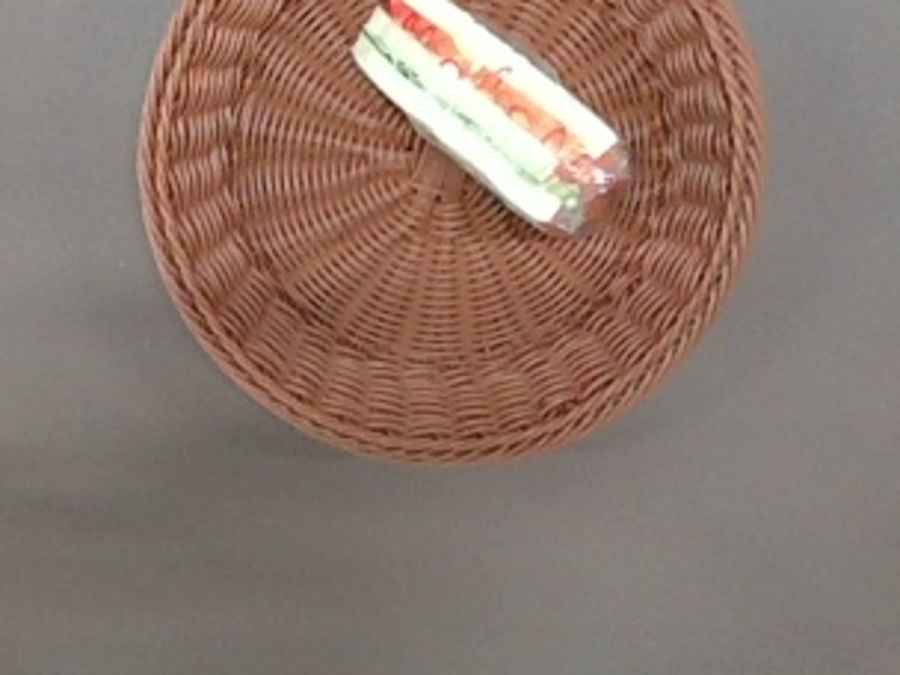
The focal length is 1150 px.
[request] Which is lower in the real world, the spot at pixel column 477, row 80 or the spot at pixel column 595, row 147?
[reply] The spot at pixel column 477, row 80 is lower.
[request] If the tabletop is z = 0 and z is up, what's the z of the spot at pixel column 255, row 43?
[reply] Its height is 1.8 cm.
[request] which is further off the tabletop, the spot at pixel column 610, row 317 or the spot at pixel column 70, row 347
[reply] The spot at pixel column 610, row 317 is higher.
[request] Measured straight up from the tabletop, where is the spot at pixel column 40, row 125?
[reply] It's 0.0 cm up.
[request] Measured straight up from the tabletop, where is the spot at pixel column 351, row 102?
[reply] It's 1.5 cm up.
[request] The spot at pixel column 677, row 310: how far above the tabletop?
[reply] It's 5.1 cm up.
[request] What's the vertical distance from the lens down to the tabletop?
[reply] It's 59.8 cm up.
